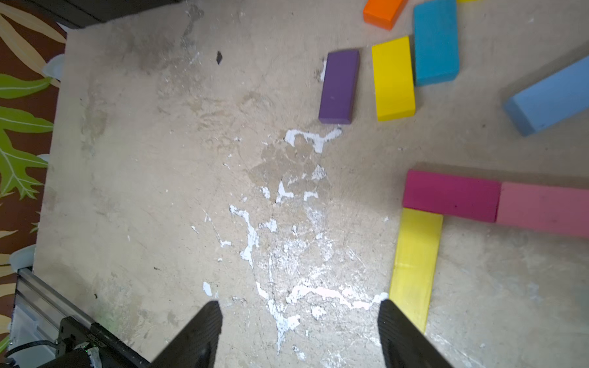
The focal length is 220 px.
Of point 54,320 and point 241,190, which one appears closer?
point 241,190

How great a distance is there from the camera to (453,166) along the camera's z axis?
0.18 meters

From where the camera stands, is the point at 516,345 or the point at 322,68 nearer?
the point at 516,345

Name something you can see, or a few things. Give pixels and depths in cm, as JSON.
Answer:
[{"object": "pink block", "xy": [555, 210], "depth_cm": 14.3}, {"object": "magenta block", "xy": [451, 194], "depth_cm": 16.6}, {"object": "long yellow block", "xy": [414, 264], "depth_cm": 17.4}]

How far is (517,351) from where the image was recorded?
0.514 feet

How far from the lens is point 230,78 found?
0.28 metres

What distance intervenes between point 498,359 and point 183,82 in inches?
16.70

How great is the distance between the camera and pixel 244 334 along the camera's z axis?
0.25 m

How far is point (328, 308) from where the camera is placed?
212mm

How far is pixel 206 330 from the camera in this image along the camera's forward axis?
3.19 inches

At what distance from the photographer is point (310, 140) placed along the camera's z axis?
0.753 feet

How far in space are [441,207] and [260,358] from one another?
230 mm

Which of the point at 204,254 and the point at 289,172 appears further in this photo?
the point at 204,254

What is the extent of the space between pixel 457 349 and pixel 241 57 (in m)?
0.34

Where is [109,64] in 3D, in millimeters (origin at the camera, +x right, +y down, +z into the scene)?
(-316, -189, 381)

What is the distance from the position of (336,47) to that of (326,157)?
4.10 inches

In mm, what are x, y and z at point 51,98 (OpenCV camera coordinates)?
(-514, -168, 473)

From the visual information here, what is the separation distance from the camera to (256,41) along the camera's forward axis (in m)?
0.26
